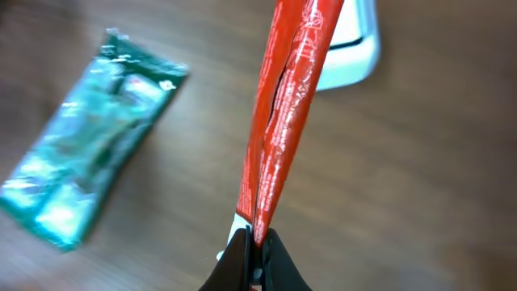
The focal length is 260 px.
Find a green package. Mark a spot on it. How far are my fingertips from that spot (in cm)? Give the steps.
Where the fingertips would meet: pixel (255, 241), depth ≈ 9.5 cm
Green package: pixel (56, 187), depth ≈ 35.7 cm
Forward = object depth − fingertip depth = 35.7 − 9.5 = 26.2 cm
Right of the fingertips ≈ -27.4 cm
Down from the fingertips ≈ 2.3 cm
Straight-line distance = √(forward² + right² + down²) = √(26.2² + (-27.4)² + 2.3²) = 38.0 cm
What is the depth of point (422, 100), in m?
0.350
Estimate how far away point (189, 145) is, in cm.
36.5
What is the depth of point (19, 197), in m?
0.358
